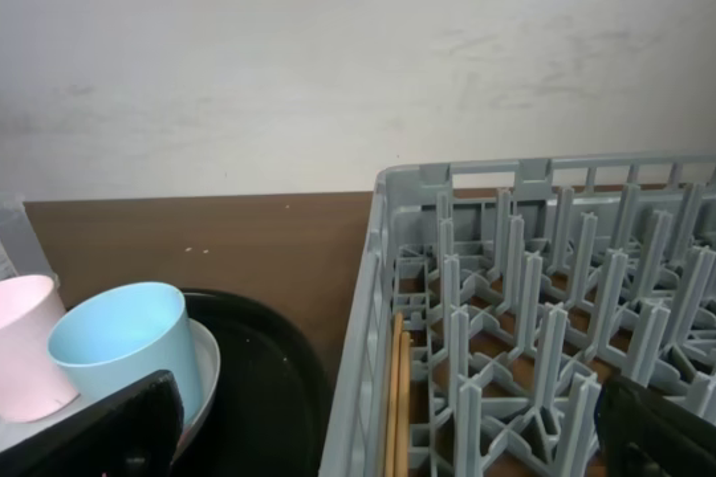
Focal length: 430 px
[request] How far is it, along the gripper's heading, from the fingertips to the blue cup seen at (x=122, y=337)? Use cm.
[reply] 15.8
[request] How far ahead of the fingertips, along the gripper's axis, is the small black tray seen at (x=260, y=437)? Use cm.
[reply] 13.0
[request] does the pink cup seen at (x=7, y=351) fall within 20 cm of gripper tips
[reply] No
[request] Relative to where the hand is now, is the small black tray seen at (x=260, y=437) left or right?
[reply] left
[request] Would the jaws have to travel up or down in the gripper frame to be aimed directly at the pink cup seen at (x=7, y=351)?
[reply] down
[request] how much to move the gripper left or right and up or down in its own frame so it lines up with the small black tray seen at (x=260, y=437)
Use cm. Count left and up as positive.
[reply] +8.1, -16.7
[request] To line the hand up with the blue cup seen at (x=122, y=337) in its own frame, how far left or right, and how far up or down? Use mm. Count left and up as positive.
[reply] +174, -107
